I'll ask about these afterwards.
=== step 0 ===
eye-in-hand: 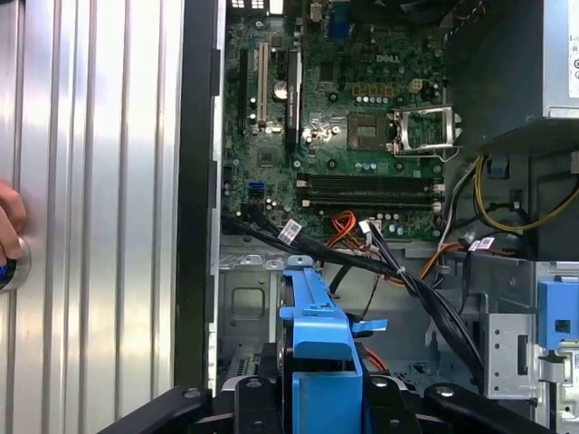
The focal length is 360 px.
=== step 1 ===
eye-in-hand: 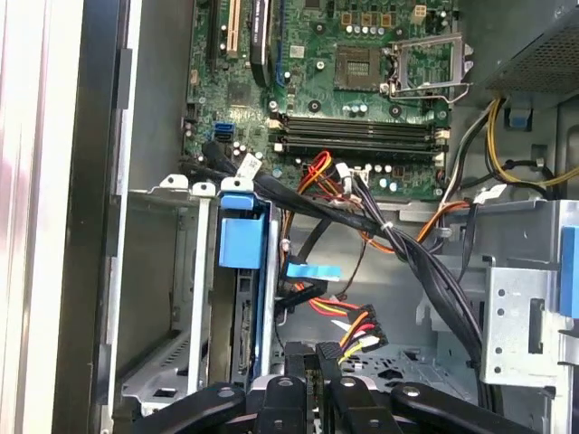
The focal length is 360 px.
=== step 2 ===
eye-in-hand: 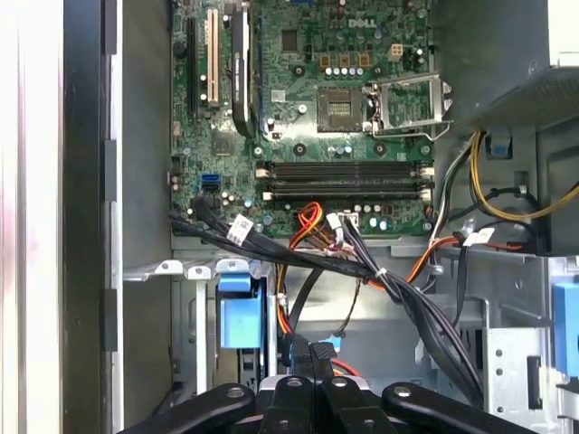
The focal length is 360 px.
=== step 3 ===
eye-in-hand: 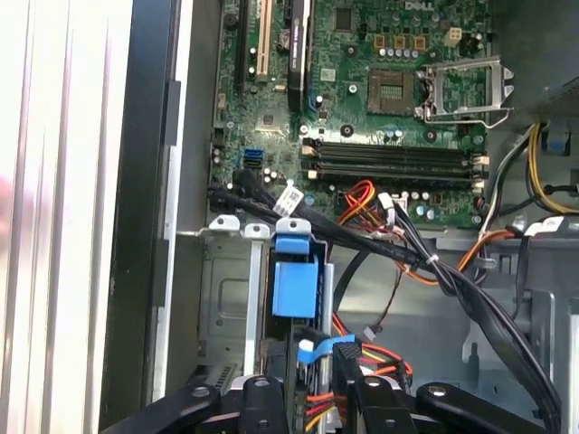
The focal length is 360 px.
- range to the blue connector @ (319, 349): 6.9 inches
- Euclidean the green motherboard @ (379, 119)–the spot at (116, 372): 11.0 inches
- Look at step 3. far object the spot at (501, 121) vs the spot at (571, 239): the spot at (501, 121)
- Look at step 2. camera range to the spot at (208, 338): 7.8 inches
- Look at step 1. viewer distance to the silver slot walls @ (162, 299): 12.1 inches
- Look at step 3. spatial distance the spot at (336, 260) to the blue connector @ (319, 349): 6.3 inches
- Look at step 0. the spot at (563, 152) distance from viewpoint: 13.9 inches
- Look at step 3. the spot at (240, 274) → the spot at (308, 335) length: 6.3 inches
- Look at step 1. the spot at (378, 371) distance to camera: 11.9 inches
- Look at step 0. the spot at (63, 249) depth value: 15.8 inches
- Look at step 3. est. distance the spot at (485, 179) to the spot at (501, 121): 2.1 inches
